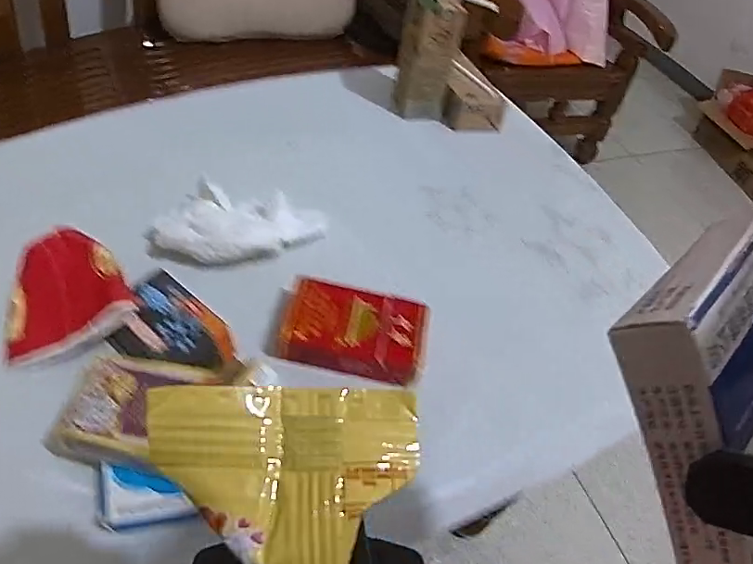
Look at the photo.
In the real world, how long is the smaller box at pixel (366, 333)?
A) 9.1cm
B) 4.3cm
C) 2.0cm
A)

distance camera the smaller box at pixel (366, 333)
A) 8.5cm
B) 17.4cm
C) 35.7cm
C)

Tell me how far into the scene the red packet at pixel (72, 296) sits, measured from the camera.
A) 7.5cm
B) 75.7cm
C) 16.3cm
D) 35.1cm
D)

